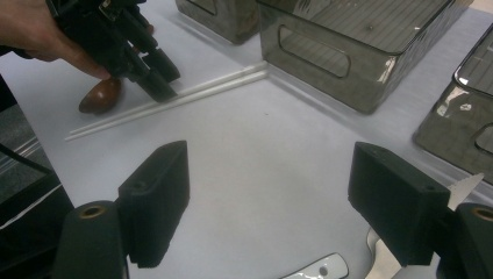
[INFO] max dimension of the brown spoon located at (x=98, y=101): 5.4 cm
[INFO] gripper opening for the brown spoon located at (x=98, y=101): 3.1 cm
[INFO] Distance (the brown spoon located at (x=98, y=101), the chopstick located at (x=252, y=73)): 18.6 cm
